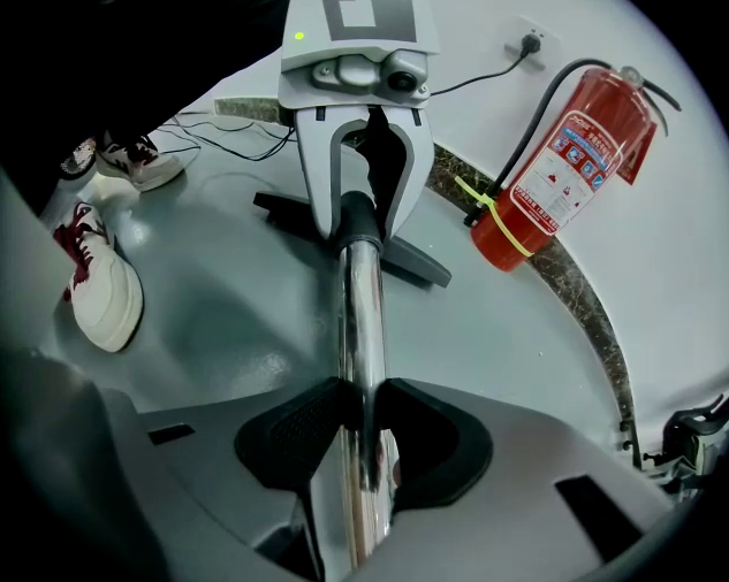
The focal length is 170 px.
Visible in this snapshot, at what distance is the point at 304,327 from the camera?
17.2 centimetres

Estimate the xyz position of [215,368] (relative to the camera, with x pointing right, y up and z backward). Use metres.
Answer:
(-0.144, -0.075, -0.129)

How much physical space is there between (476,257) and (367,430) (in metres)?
0.343

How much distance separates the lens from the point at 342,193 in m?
0.291

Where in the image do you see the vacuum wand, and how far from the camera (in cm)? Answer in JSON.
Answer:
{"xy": [364, 330], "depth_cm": 10.6}

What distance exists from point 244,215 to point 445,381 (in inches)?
13.86

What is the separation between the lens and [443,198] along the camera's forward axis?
1.277 feet

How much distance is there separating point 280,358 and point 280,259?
0.117 m

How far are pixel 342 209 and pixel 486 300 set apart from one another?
26.5cm

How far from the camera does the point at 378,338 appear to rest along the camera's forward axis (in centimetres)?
10.6

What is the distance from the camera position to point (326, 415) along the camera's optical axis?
8.2 centimetres

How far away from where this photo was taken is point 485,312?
242 millimetres

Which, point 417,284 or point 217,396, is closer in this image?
point 217,396

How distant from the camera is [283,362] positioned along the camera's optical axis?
0.151m

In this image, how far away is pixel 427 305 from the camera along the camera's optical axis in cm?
22.1

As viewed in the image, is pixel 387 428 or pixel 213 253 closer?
pixel 387 428

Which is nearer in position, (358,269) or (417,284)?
(358,269)

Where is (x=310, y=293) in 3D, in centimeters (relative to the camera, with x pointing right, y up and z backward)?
(-6.1, -0.3, -19.0)
